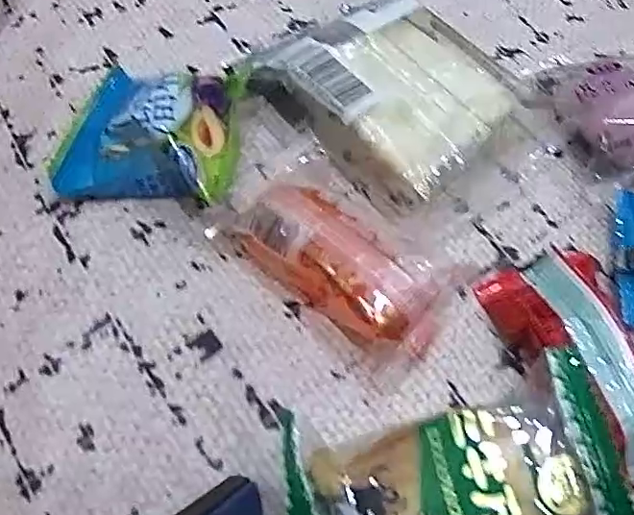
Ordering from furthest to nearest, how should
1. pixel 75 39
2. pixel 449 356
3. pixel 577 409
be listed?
pixel 75 39
pixel 449 356
pixel 577 409

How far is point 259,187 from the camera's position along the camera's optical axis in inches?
7.54

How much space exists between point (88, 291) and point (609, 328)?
0.414 feet

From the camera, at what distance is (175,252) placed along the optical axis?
180mm

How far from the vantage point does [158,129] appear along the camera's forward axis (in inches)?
6.75

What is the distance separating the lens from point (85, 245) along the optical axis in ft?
0.585

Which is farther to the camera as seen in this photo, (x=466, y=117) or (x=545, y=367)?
(x=466, y=117)

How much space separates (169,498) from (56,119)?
11.4cm

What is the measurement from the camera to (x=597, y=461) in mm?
142

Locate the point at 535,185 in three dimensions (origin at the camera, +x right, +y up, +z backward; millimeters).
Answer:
(62, 21, -199)

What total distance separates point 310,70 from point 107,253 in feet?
0.235

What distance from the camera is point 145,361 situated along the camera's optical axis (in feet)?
0.534

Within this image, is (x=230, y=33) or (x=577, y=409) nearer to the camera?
(x=577, y=409)

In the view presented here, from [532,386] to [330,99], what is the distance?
0.294ft

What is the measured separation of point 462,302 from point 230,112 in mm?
78

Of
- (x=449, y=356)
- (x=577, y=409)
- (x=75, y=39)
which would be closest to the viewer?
(x=577, y=409)

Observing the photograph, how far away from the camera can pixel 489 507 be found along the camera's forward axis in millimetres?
130

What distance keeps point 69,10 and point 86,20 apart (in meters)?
0.011

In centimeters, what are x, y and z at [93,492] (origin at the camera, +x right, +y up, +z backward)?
(-5.1, -5.0, -14.6)

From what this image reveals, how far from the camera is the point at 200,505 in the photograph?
0.120 metres

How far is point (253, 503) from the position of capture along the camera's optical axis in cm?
13.1

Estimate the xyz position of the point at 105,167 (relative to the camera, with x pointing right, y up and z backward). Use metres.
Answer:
(-0.056, 0.024, -0.181)

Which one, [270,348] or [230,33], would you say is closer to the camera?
[270,348]
